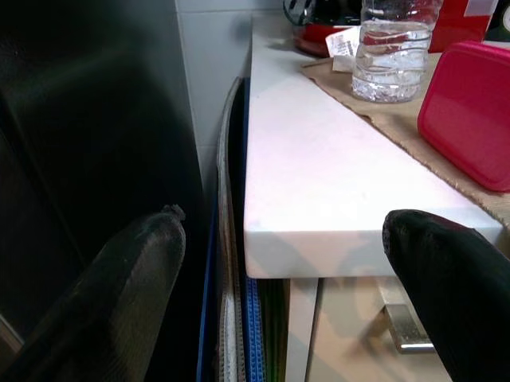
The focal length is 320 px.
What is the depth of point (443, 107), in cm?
21.1
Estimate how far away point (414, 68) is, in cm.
28.5
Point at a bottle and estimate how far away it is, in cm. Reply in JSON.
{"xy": [397, 27], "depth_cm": 26.5}
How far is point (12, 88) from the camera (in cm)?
17.5
